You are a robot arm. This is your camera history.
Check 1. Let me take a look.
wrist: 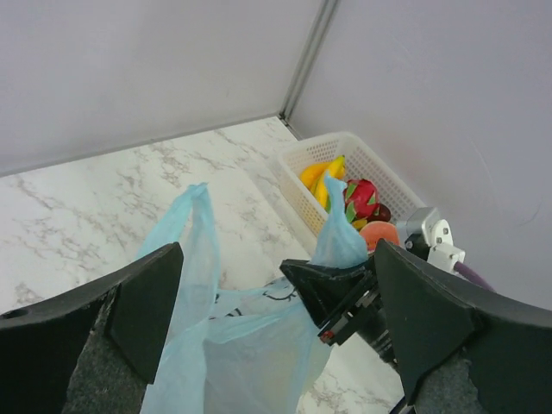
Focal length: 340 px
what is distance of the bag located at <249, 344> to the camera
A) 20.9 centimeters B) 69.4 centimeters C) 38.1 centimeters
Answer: C)
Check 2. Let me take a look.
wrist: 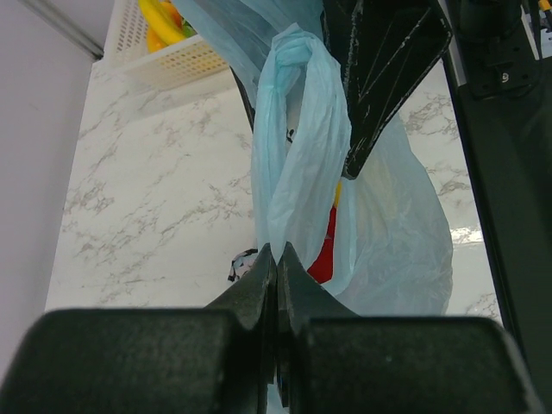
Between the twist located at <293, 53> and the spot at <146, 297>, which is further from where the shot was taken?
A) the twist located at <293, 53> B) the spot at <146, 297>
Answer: B)
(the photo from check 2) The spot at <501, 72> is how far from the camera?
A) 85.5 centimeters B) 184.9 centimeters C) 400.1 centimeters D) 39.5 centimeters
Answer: D)
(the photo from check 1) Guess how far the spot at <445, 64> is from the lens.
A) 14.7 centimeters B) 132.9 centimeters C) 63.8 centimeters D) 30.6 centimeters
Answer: C)
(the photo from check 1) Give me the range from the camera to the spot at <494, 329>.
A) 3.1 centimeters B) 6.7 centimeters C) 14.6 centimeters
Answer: B)
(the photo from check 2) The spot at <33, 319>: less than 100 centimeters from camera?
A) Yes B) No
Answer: A)
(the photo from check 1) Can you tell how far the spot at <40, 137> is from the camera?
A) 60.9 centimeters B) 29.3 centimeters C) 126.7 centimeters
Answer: A)
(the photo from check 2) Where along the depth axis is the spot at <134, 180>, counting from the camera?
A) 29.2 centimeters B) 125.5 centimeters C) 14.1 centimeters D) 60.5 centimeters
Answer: D)
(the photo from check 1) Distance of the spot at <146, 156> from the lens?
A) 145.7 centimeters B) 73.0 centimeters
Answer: B)
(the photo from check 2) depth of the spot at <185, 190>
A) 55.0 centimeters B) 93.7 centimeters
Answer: A)
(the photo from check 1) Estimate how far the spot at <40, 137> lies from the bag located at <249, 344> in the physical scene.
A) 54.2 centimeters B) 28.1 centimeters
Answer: A)
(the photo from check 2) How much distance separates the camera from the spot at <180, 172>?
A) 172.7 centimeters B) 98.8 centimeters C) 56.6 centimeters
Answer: C)
